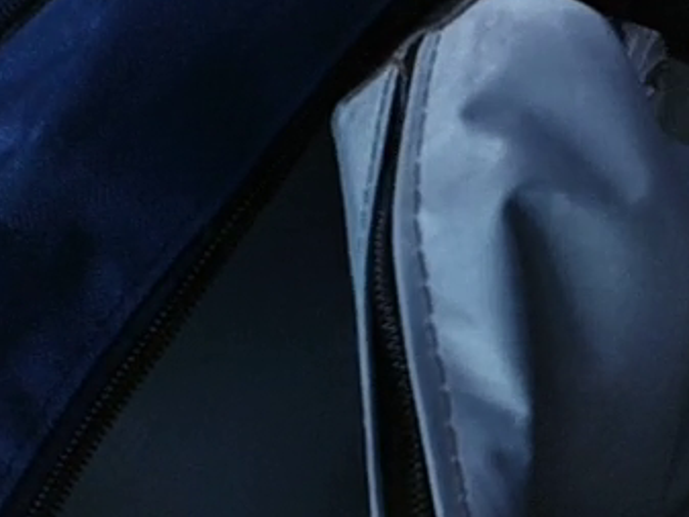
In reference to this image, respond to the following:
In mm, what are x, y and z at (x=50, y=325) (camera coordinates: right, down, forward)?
(-43, 10, 95)

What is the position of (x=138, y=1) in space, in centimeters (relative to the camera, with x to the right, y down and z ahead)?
(-3.4, -4.1, 10.4)

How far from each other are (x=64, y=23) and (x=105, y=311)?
0.054 metres

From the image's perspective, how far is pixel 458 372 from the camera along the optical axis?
0.266 feet

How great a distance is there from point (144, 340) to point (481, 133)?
0.175ft

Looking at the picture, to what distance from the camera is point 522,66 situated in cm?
9.1

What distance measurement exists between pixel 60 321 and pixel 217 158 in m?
0.033

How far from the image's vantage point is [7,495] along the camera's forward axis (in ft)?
0.293

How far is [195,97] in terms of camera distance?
0.100m

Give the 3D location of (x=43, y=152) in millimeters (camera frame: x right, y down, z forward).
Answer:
(-45, -16, 97)

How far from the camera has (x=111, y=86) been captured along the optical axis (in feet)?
0.325

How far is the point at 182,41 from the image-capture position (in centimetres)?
10.1

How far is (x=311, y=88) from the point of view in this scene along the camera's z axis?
100 millimetres

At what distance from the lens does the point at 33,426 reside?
0.301 feet

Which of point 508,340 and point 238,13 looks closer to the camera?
point 508,340

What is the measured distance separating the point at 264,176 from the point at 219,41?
23 mm

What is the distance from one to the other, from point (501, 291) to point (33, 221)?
0.220 ft

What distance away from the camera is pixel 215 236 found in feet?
0.311

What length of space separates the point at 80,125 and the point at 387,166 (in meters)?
0.046
